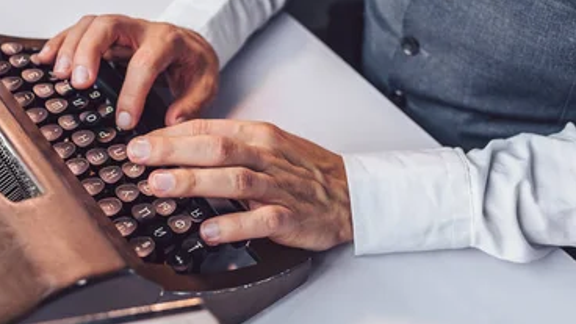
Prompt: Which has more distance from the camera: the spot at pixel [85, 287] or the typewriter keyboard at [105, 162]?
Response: The typewriter keyboard at [105, 162]

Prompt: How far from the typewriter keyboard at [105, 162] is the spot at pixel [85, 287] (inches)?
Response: Roughly 6.0 inches

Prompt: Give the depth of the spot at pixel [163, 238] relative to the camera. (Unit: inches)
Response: Roughly 37.3 inches

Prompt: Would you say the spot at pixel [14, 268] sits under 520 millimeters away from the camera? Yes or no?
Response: No

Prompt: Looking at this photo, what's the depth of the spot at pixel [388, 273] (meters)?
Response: Roughly 1.010 meters

